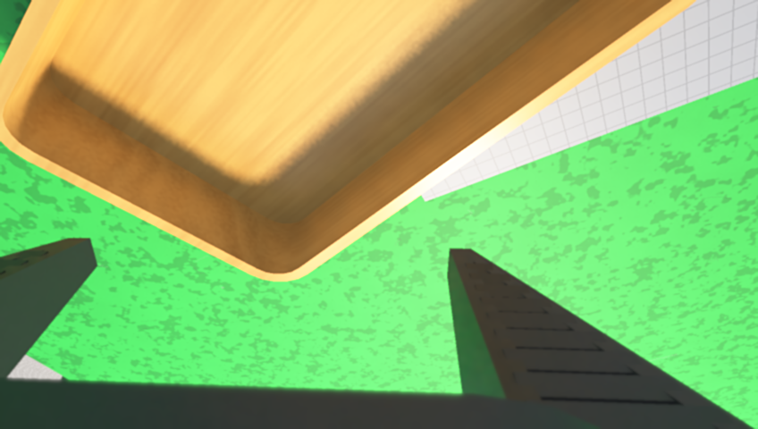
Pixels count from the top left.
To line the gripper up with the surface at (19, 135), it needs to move 11.5 cm to the left.
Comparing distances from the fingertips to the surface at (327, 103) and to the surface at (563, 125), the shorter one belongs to the surface at (327, 103).
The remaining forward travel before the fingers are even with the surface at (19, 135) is 8.6 cm.
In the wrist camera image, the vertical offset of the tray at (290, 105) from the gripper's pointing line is 0.5 cm up.
